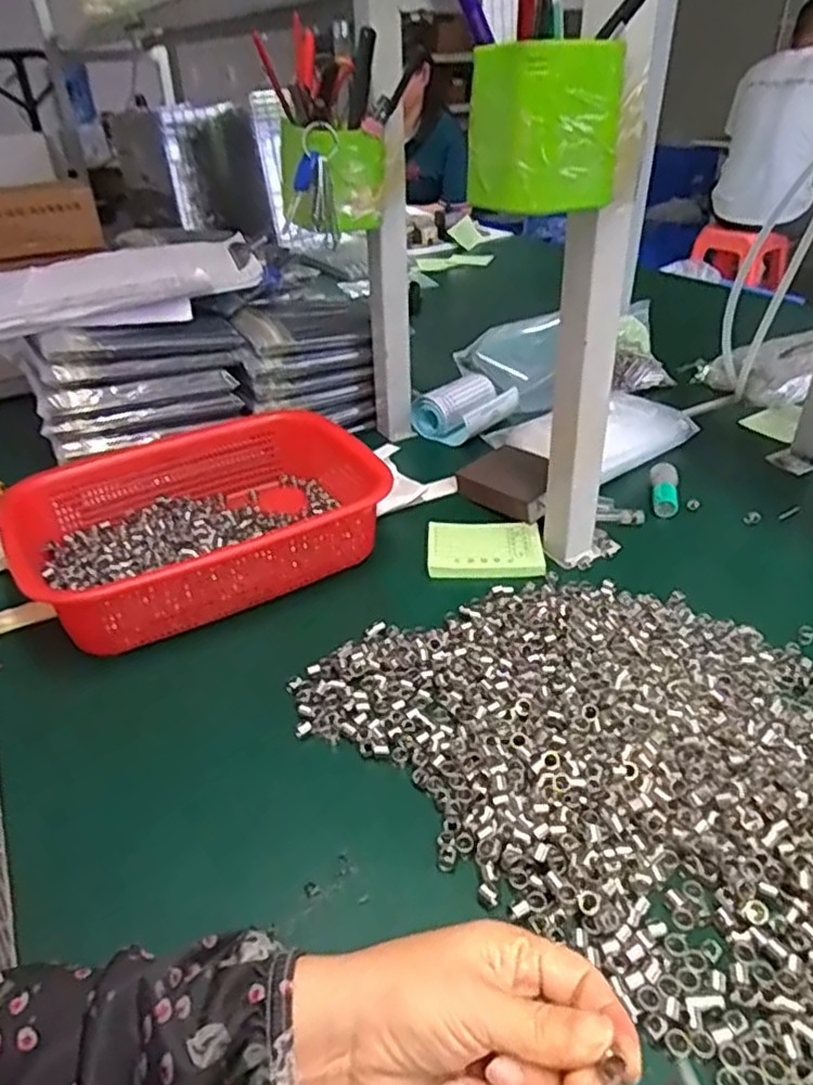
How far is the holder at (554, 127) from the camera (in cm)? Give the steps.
Opposite edges: (545, 41), (545, 216)
Physical span: about 10.1 cm
Span in pixels = 216 - 41 = 175 px
Focal length: about 730 px
Depth = focal length * physical span / span in pixels = 730 * 10.1 / 175 = 42.1 cm
